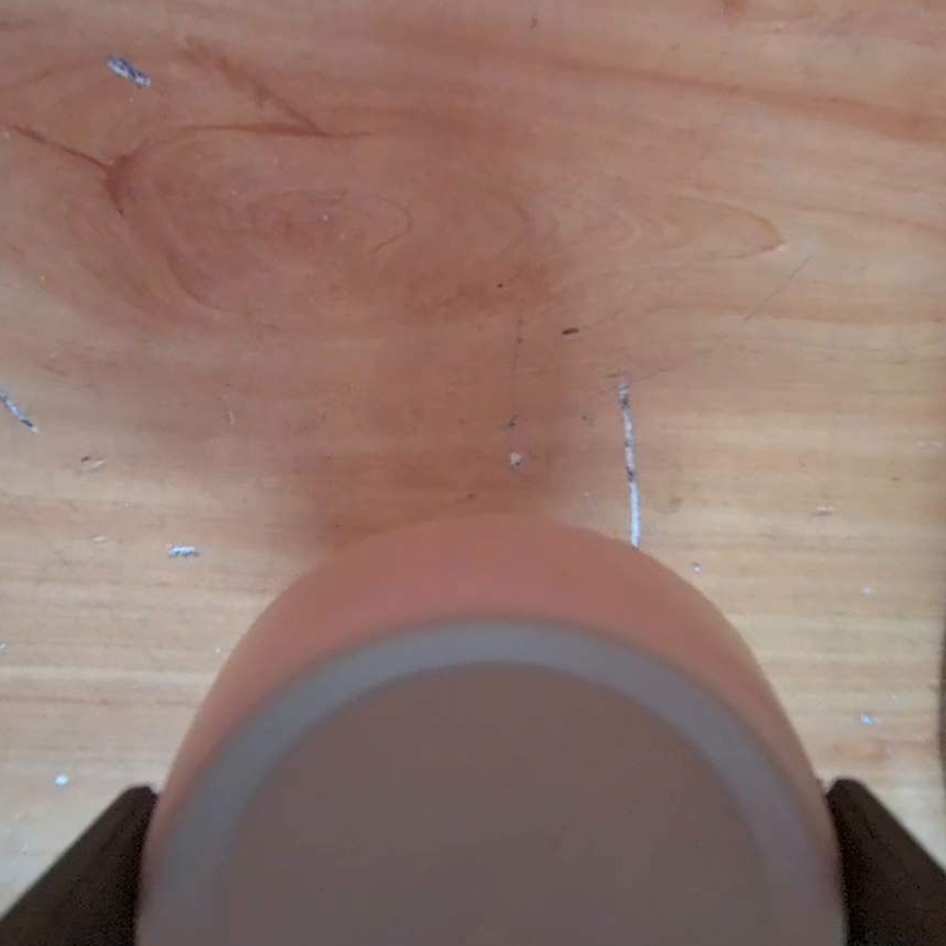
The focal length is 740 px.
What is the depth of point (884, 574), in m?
0.177
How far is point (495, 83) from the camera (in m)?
0.167
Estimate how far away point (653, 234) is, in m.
0.171
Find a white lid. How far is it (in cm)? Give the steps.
Location: (492, 872)
Endpoints: (160, 852), (826, 852)
Apparent span = 826 - 160 = 666 px
Real span ~ 7.0 cm
Distance from the camera = focal length * real span / apparent span = 740 * 7.0 / 666 = 7.8 cm
